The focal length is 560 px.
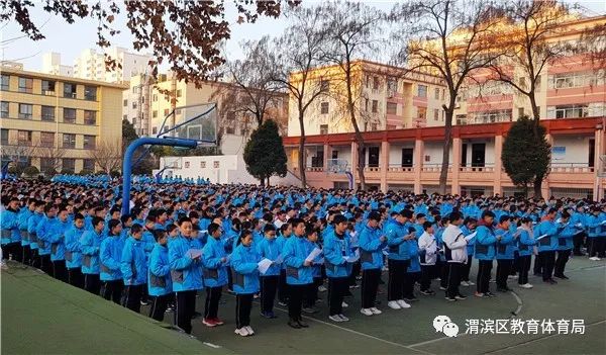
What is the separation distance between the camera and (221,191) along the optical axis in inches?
910

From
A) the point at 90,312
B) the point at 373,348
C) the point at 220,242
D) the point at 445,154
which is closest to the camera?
the point at 90,312

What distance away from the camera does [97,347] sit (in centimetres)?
445

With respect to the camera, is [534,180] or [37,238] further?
[534,180]

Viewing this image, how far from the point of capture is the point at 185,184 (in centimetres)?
2975

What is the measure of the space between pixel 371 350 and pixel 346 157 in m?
36.9

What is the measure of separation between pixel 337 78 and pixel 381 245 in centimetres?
2586

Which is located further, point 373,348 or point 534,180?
point 534,180

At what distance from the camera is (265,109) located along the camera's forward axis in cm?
4119

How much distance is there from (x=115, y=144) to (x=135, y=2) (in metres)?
52.7

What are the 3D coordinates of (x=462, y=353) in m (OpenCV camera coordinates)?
(2.00, 2.21, 7.04)

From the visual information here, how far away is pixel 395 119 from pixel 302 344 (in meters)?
46.6

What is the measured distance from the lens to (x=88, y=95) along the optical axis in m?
56.8

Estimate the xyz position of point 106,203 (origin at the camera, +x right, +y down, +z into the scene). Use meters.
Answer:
(-4.84, 0.65, 13.80)

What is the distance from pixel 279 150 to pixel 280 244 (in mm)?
30104

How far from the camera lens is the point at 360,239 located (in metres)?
9.09

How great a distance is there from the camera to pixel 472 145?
36.6 meters

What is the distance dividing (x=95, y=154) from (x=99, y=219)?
4789cm

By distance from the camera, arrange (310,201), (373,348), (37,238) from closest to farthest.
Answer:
(373,348) → (37,238) → (310,201)

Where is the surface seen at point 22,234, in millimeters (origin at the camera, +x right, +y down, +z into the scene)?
(-5587, 1127, 11172)

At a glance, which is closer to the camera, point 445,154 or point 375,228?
point 375,228

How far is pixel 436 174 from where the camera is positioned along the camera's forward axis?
119 ft

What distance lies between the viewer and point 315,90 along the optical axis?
34969 mm
